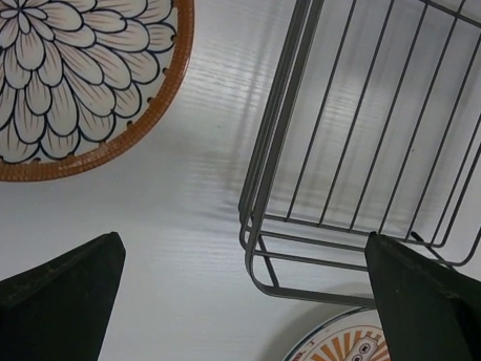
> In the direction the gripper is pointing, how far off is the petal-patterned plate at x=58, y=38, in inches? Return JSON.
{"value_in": 6.3}
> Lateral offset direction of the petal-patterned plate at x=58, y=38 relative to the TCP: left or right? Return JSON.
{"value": "left"}
